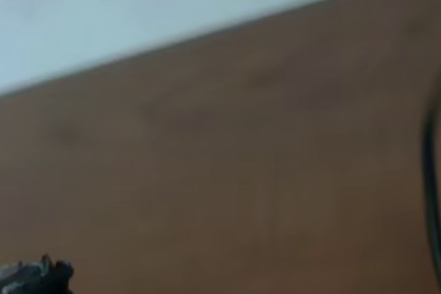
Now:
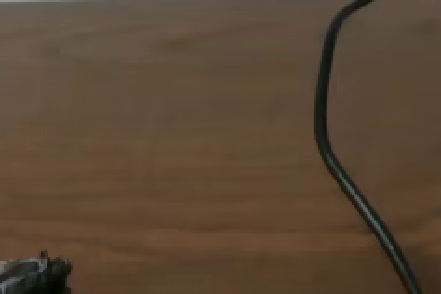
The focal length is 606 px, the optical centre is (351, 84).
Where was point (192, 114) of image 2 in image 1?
[301, 162]
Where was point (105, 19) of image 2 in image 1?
[194, 64]
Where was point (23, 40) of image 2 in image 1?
[126, 107]
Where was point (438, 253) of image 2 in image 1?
out of view
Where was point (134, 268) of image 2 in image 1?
out of view
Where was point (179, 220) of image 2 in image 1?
out of view
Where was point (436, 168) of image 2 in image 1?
out of view
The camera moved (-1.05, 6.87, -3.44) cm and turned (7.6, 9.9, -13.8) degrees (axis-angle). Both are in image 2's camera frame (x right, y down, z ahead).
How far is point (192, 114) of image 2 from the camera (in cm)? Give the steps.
Match in image 1: (301, 162)
Lens distortion: small
Without the rotation = (301, 162) rotated by (-7.6, -9.9, 13.8) degrees = (163, 221)
Shift in y = 221 - 114 = 107 px
Pixels from centre = 221 - 84 = 137 px
Depth = (focal length * move down - pixels from centre * move ahead) / shift = (606 * 6.87 - 137 * (-3.44)) / 107 = (4163.22 - (-471.28)) / 107 = 4634.5 / 107 = 43.3 cm
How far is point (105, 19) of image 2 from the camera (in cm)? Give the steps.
Match in image 1: (194, 64)
Lens distortion: small
Without the rotation = (194, 64) rotated by (-7.6, -9.9, 13.8) degrees = (77, 93)
Shift in y = 93 - 19 = 74 px
Pixels from centre = 93 - 84 = 9 px
Depth = (focal length * move down - pixels from centre * move ahead) / shift = (606 * 6.87 - 9 * (-3.44)) / 74 = (4163.22 - (-30.96)) / 74 = 4194.18 / 74 = 56.7 cm
